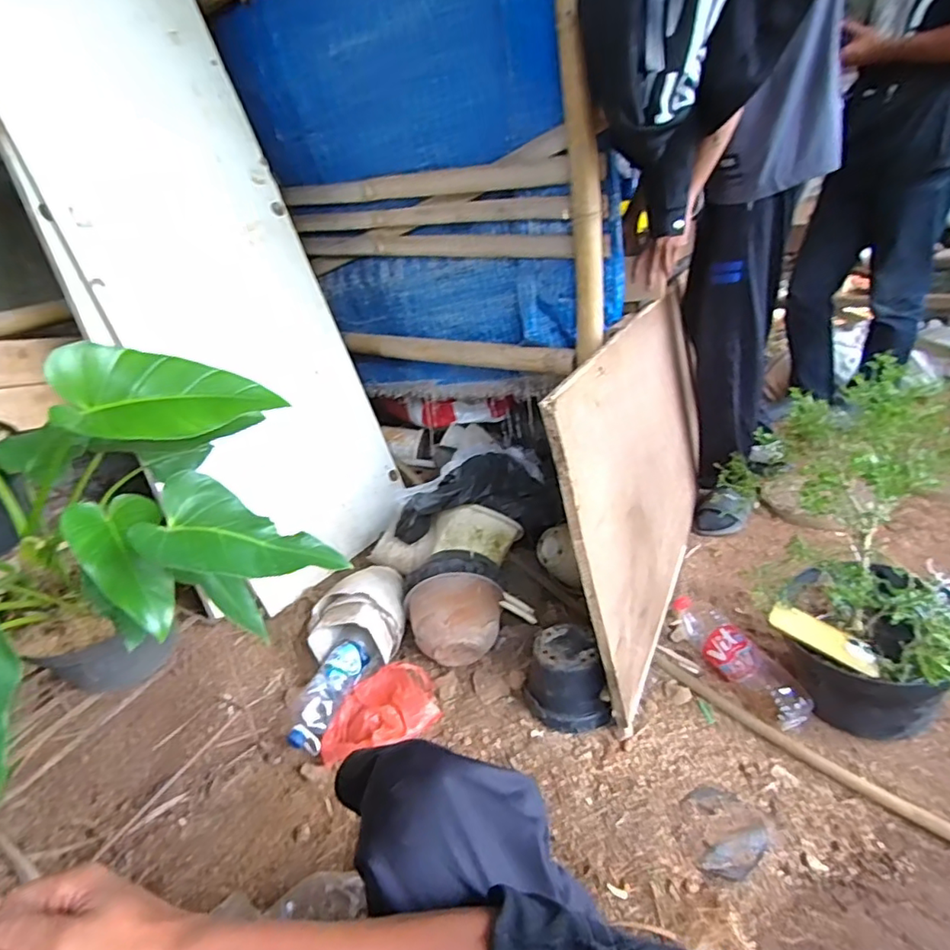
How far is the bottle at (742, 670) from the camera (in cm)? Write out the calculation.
Edge pixels: (671, 604), (809, 718)
Actual size ≈ 35.0 cm
Size in pixels = √((809 - 671)² + (718 - 604)²) = 179 px
Focal length ≈ 570 px
Distance from the camera = focal length · actual size / size in pixels = 570 · 35.0 / 179 = 111.5 cm
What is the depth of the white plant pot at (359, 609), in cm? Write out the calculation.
Edge pixels: (307, 625), (405, 625)
Actual size ≈ 22.1 cm
Size in pixels = 405 - 307 = 98 px
Distance from the camera = focal length · actual size / size in pixels = 570 · 22.1 / 98 = 128.5 cm
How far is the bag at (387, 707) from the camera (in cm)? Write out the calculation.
Edge pixels: (319, 751), (441, 709)
Actual size ≈ 25.1 cm
Size in pixels = √((441 - 319)² + (751 - 709)²) = 129 px
Distance from the camera = focal length · actual size / size in pixels = 570 · 25.1 / 129 = 110.9 cm
